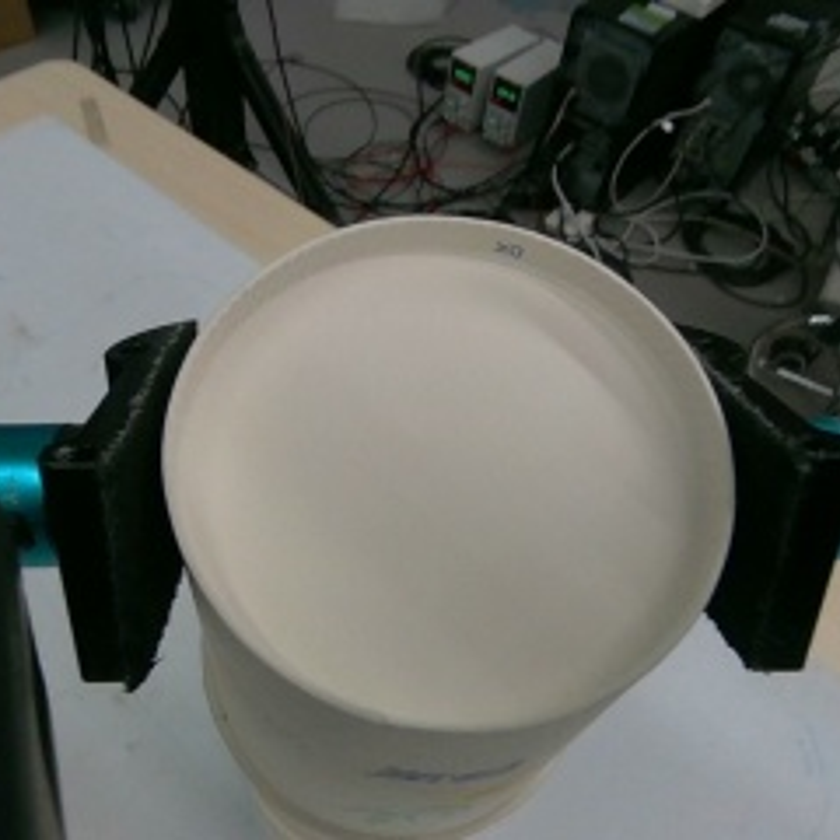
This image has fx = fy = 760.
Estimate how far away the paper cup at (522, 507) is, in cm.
8.4
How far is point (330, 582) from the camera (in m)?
0.08
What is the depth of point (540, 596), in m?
0.08
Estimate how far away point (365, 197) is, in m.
1.56
